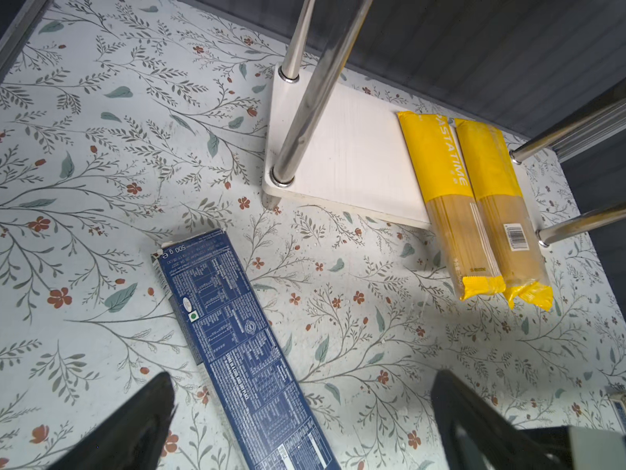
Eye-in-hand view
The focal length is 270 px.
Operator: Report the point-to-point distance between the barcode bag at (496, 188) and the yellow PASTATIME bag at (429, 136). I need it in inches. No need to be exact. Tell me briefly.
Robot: Close to 5 inches.
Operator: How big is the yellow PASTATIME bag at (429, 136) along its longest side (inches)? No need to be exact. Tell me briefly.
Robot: 10 inches.
